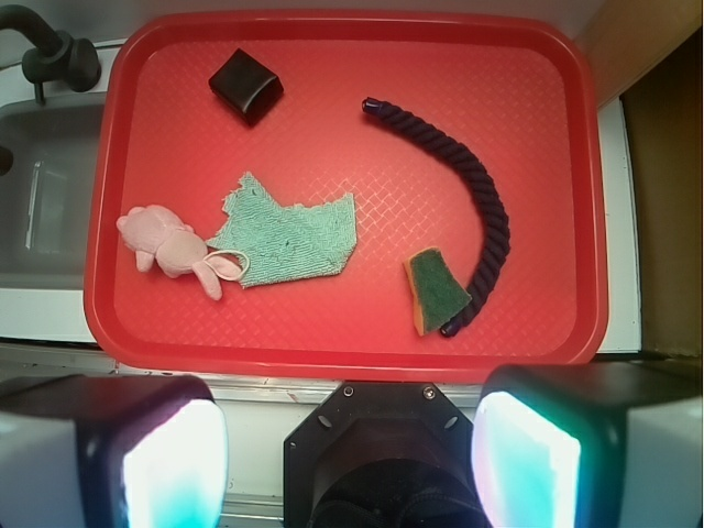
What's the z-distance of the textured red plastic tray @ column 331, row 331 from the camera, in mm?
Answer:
approx. 285 mm
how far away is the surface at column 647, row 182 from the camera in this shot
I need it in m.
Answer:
approx. 0.276 m
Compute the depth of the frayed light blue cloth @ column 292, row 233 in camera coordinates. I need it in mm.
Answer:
approx. 286 mm
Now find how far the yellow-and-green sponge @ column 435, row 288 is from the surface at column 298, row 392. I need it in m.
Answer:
approx. 0.132 m
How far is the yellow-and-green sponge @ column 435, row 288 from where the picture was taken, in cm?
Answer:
approx. 27.3 cm
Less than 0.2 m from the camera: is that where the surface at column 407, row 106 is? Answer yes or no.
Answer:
no
